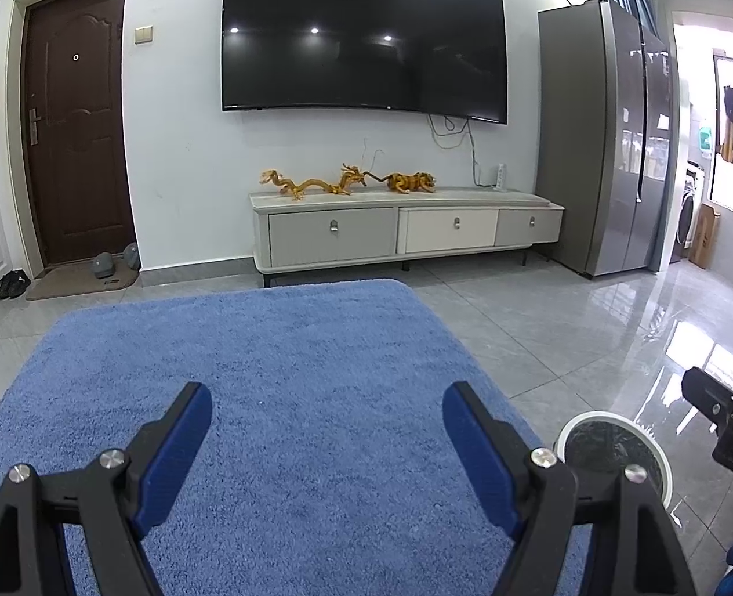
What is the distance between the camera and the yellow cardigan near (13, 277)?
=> Not in view.
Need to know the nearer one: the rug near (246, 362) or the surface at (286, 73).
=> The rug near (246, 362).
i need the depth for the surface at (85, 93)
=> About 1.42 metres.
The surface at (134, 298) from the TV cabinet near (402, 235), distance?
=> About 1.34 metres.
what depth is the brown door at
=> About 1.50 metres.
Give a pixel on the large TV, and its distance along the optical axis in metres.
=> (362, 32), 1.34 metres
